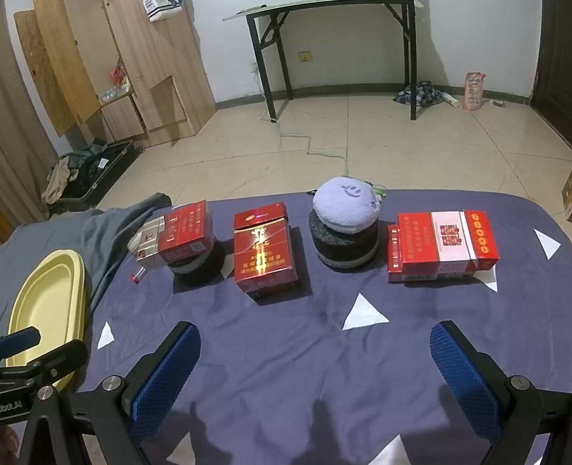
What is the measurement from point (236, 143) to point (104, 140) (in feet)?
3.731

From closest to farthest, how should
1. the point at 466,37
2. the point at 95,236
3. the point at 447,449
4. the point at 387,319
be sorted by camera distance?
the point at 447,449 → the point at 387,319 → the point at 95,236 → the point at 466,37

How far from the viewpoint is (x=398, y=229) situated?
0.966ft

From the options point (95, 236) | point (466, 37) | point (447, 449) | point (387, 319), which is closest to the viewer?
point (447, 449)

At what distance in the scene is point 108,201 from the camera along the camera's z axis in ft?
4.937

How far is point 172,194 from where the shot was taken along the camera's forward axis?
4.494 ft

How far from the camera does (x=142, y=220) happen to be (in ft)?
1.470

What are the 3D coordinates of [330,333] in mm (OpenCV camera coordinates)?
(46, 108, 288)

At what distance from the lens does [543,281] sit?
0.233m

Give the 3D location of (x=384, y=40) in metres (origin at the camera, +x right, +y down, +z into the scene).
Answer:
(0.607, -1.252, 1.443)

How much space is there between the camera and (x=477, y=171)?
1059 mm

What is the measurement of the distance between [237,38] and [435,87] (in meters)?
1.410

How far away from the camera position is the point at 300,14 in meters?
1.412

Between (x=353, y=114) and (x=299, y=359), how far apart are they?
157.6 centimetres

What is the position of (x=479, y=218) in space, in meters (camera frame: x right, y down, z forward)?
(0.211, -0.016, 0.257)

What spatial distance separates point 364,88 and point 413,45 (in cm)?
66.7

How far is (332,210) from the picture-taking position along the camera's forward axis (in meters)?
0.287

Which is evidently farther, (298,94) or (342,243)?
(298,94)

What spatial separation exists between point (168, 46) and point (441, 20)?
172.6 centimetres

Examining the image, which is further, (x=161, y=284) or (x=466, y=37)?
(x=466, y=37)

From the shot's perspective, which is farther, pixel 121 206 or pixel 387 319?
pixel 121 206

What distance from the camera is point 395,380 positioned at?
238 mm

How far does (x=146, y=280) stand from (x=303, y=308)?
0.242 m
